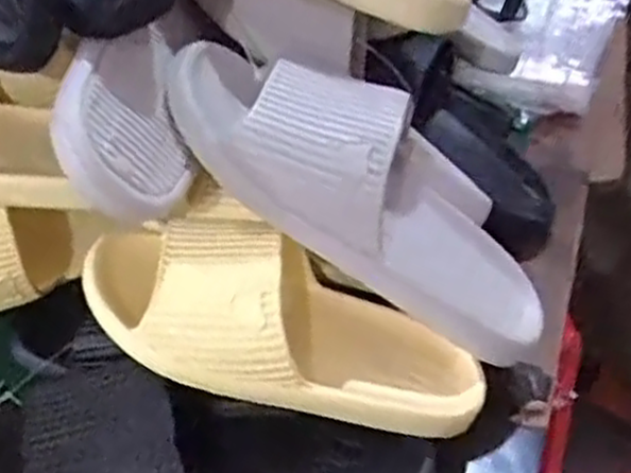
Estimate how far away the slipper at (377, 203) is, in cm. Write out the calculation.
Edge pixels: (171, 62), (542, 308)
Actual span across the line of sight ≈ 27.0 cm
Span in pixels = √((542 − 171)² + (308 − 62)²) = 445 px
Focal length ≈ 850 px
Distance from the camera = focal length × actual span / span in pixels = 850 × 27.0 / 445 = 51.6 cm
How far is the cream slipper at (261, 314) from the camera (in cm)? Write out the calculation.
Edge pixels: (82, 272), (483, 373)
Actual span across the line of sight ≈ 24.8 cm
Span in pixels = √((483 − 82)² + (373 − 272)²) = 414 px
Distance from the camera = focal length × actual span / span in pixels = 850 × 24.8 / 414 = 50.9 cm
